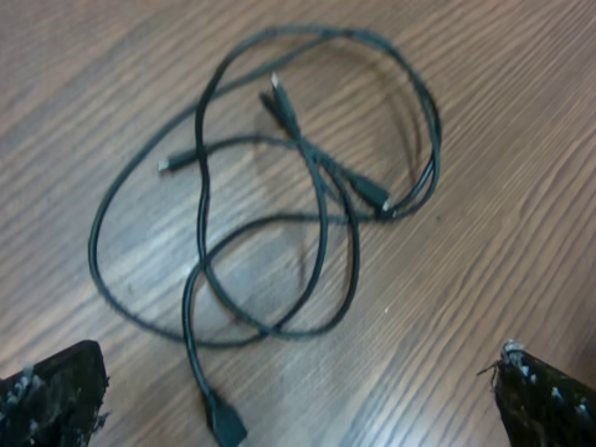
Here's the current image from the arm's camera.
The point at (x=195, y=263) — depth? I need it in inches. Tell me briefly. That's 9.9 inches.
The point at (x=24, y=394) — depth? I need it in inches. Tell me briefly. That's 2.7 inches.
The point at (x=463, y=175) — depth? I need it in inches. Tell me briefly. That's 12.1 inches.
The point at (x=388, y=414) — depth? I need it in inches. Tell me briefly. That's 10.1 inches.
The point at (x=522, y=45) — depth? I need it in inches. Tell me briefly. That's 13.9 inches.
